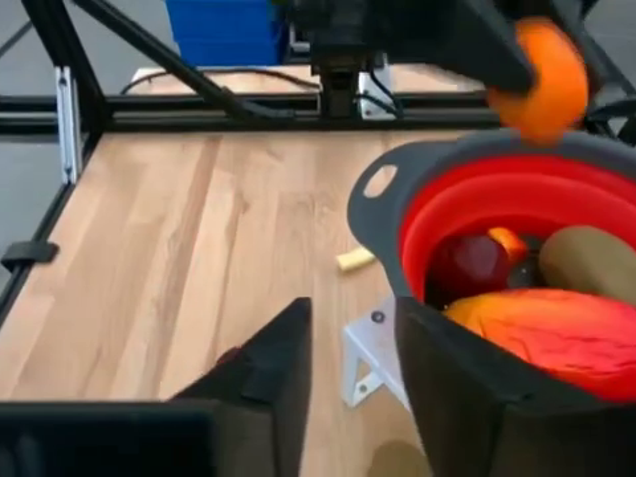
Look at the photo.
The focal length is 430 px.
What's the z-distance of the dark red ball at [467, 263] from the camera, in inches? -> Around 10.0in.
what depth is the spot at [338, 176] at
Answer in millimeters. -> Around 573mm.
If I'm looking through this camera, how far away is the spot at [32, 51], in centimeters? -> Around 258.9cm.
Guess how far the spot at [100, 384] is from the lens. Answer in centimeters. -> Around 39.7cm.
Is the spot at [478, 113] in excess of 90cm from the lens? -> No.
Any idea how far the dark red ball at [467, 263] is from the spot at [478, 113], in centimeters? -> Around 45.7cm.
